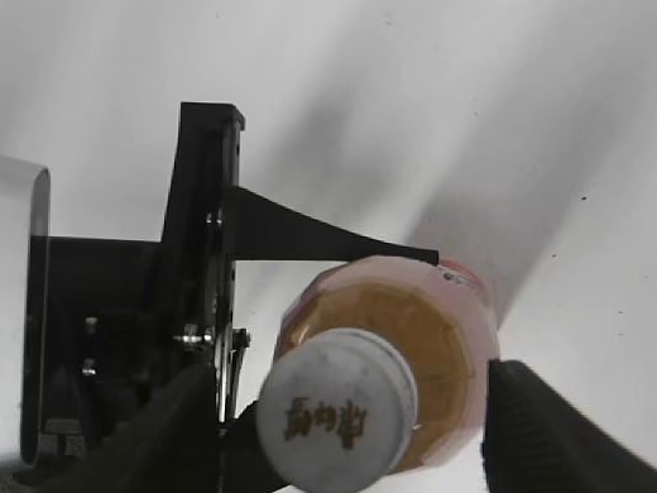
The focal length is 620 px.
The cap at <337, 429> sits 0.2 inches from the gripper's fingertips.
